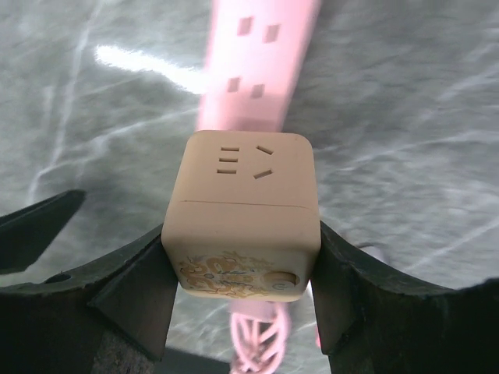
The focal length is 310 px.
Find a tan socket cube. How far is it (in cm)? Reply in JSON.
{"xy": [242, 233], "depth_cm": 10.3}
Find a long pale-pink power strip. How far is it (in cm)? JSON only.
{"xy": [259, 37], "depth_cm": 14.2}
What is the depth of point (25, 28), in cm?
17.9
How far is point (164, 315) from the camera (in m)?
0.12
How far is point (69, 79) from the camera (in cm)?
19.4
